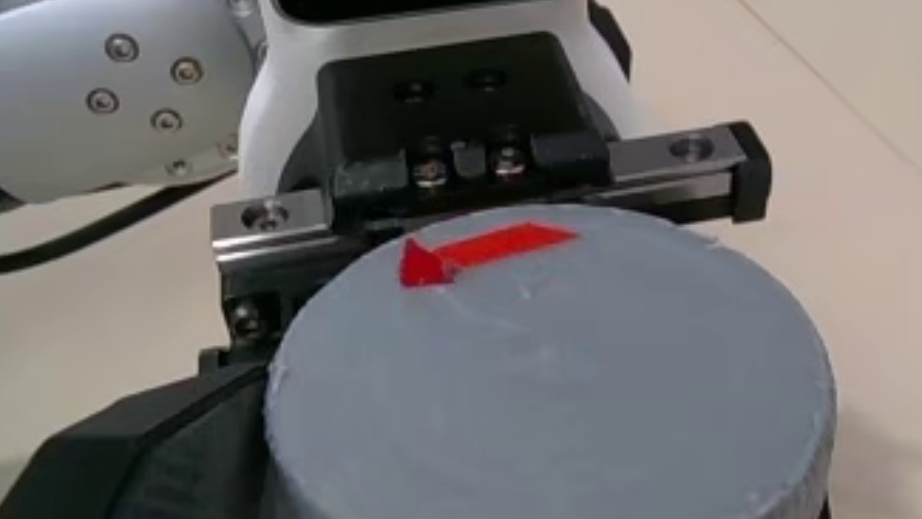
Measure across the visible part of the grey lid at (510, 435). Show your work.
Physical span ≈ 4.7 cm
Edges: (268, 435), (832, 435)
Span in pixels = 832 - 268 = 564 px
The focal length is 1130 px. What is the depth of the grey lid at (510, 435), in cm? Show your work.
Distance from the camera = focal length * physical span / span in pixels = 1130 * 4.7 / 564 = 9.4 cm
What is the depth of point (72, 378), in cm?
35.8
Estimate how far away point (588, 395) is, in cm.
9.6
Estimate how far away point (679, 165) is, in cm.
15.8
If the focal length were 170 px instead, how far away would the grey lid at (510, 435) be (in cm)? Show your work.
Distance from the camera = focal length * physical span / span in pixels = 170 * 4.7 / 564 = 1.4 cm
